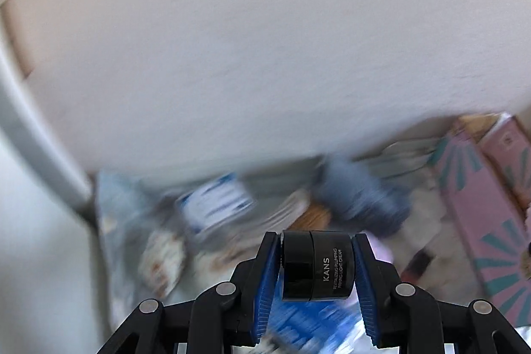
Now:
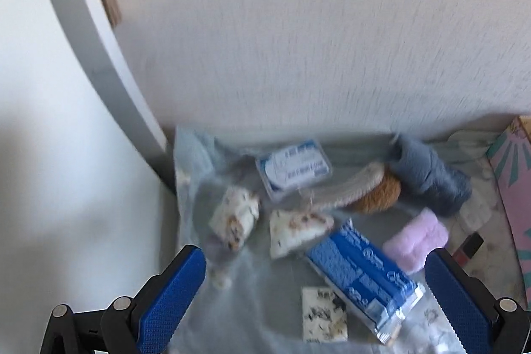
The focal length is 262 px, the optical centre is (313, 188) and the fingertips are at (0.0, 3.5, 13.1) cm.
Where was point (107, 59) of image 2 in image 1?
[22, 111]
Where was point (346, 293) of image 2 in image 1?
[280, 333]
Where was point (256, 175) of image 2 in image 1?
[177, 217]
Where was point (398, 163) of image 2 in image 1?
[321, 189]
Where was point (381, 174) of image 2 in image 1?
[305, 203]
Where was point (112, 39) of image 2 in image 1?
[27, 89]
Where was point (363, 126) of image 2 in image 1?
[285, 152]
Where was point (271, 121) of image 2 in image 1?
[189, 157]
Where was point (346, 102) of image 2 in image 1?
[260, 129]
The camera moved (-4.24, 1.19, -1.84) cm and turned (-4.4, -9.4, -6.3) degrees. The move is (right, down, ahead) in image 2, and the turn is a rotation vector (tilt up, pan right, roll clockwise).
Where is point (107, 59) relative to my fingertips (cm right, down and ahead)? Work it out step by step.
In image 1: (22, 111)
Lens distortion: too large to triangulate
Estimated depth: about 16.4 cm
Right of the camera: about -19.2 cm
Down from the camera: about -12.0 cm
Offset = (right, down, depth) - fingertips = (-19.2, -12.0, 16.4) - (0.0, 3.5, 13.1) = (-19.2, -15.5, 3.3) cm
If I closed now, would that point be between the fingertips? no
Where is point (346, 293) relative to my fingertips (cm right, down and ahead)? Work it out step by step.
In image 1: (280, 333)
Lens distortion: too large to triangulate
Estimated depth: about 25.6 cm
Right of the camera: about 3.4 cm
Down from the camera: about 10.9 cm
Offset = (right, down, depth) - fingertips = (3.4, 10.9, 25.6) - (0.0, 3.5, 13.1) = (3.4, 7.4, 12.5) cm
If I closed now, would that point be between the fingertips? no
